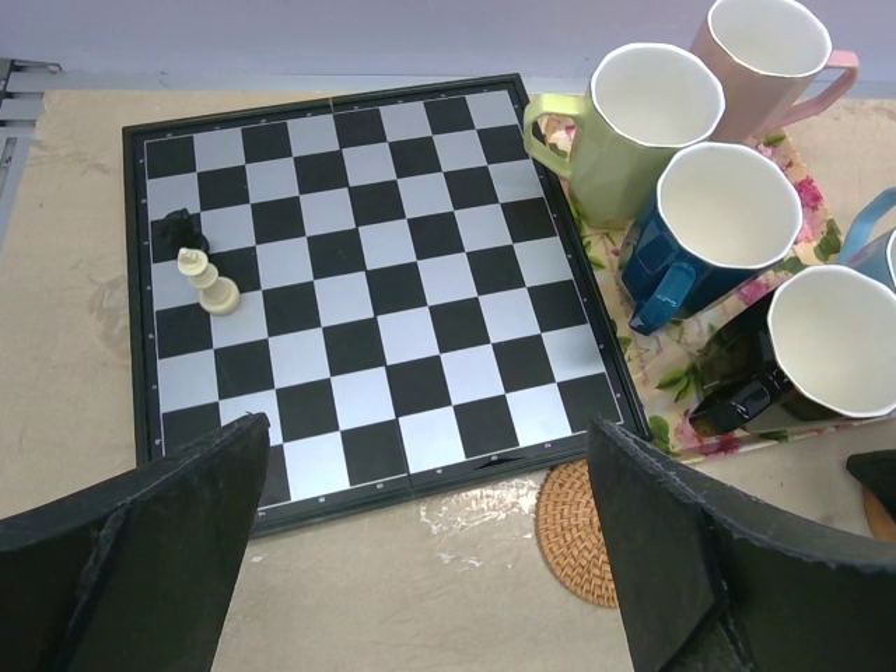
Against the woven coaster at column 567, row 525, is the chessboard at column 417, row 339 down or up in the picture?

Up.

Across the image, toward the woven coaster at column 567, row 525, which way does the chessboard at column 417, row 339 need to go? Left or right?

Right.

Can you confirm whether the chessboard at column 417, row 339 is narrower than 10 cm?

No.

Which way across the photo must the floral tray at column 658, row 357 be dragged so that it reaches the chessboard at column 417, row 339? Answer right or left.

Left.

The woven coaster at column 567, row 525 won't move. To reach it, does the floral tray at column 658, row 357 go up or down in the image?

Down.

